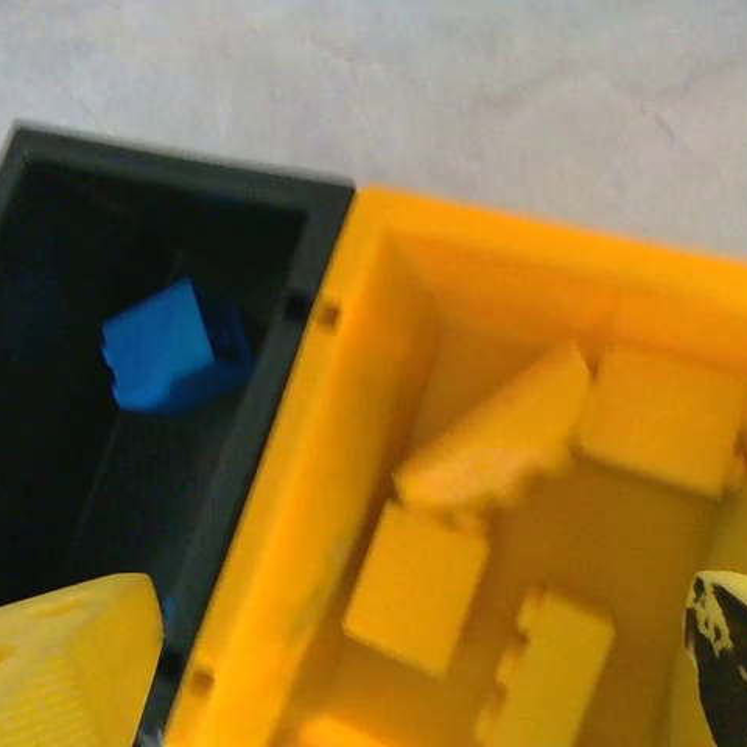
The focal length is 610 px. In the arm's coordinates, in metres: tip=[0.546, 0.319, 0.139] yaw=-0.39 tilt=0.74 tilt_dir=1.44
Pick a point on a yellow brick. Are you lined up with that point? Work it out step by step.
Yellow brick: at (416, 584)
Spot straight below the gripper: (488, 573)
Offset right in the image ≈ -0.020 m
Offset up in the image ≈ -0.003 m
Image right, in the arm's axes = (cos(yaw), sin(yaw)) = (cos(-0.39), sin(-0.39)) = (0.925, -0.380)
Image up, in the arm's axes = (-sin(yaw), cos(yaw)) = (0.380, 0.925)
Move = offset right * image right + offset up * image up = -0.020 * (0.925, -0.380) + (-0.003) * (0.380, 0.925) = (-0.020, 0.005) m
Target = tip + move = (0.546, 0.319) + (-0.020, 0.005) = (0.526, 0.324) m
Distance to move = sqrt((-0.020)^2 + 0.005^2) = 0.021 m
Lined up (within 0.02 m)? 0.021 >= 0.02, so no
